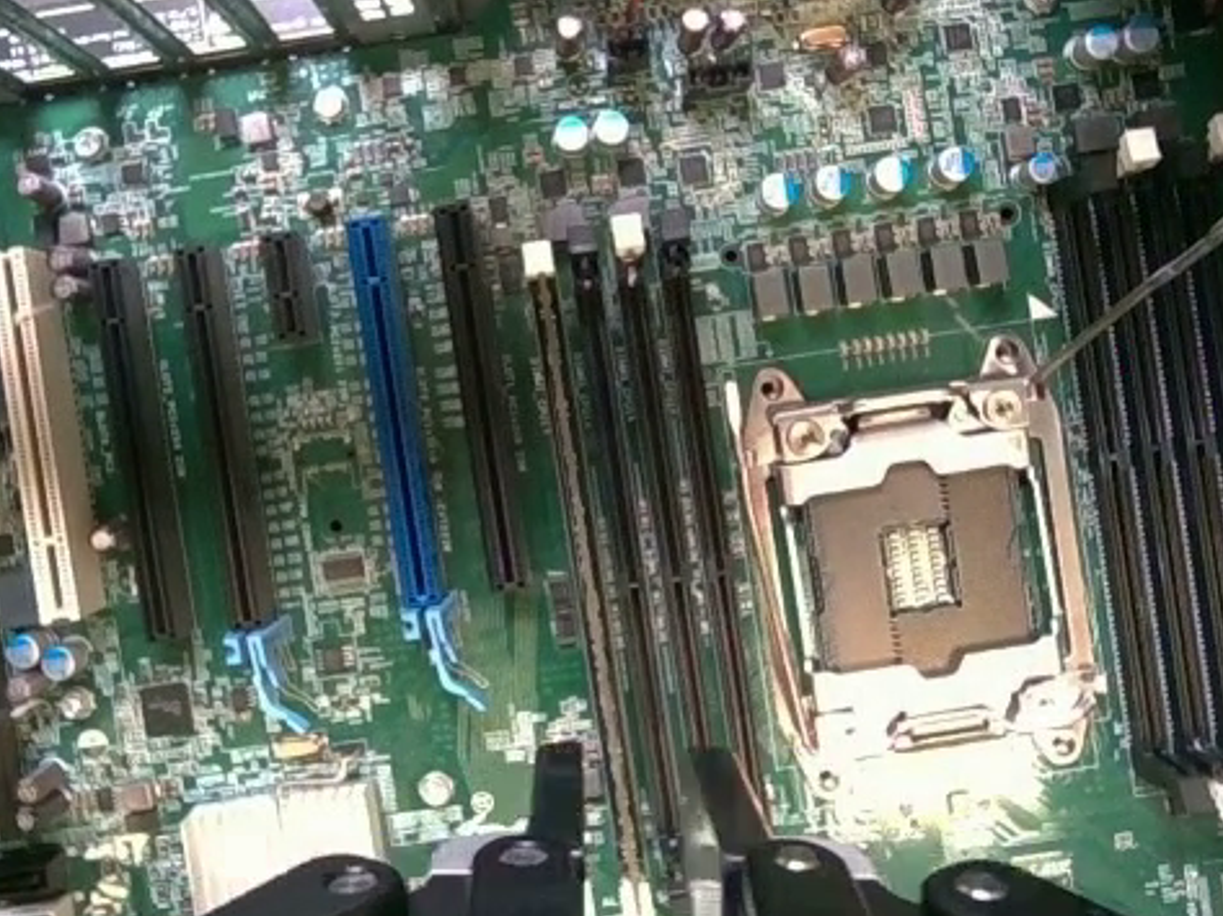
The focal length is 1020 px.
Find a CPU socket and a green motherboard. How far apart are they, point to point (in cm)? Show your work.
CPU socket: at (926, 575), depth ≈ 23.9 cm
Green motherboard: at (448, 120), depth ≈ 24.2 cm
Gap across the image ≈ 15.6 cm
Depth gap = 24.2 − 23.9 = 0.3 cm
Distance = √(gap across the image² + depth gap²) = √(15.6² + 0.3²) = 15.6 cm
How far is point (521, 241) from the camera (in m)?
0.242
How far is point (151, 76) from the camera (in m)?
0.241
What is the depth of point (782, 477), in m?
0.236
